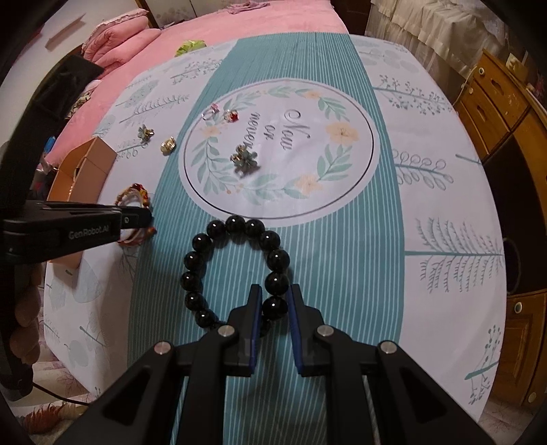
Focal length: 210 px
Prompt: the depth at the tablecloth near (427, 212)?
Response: Roughly 142 millimeters from the viewpoint.

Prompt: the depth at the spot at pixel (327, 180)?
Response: Roughly 163 millimeters from the viewpoint.

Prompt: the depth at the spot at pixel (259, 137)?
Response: Roughly 187 millimeters from the viewpoint.

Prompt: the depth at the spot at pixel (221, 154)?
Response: Roughly 187 millimeters from the viewpoint.

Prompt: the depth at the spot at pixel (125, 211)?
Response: Roughly 135 millimeters from the viewpoint.

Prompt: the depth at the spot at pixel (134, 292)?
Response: Roughly 159 millimeters from the viewpoint.

